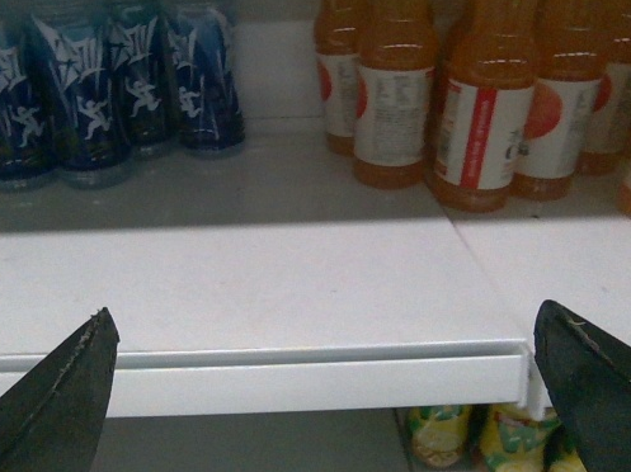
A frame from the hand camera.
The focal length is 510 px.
In the pointing direction, the distance still to close between the jaws and the bottle at (x=571, y=39) is 12.5 in.
Compared with the jaws, the bottle at (x=571, y=39) is off to the right.
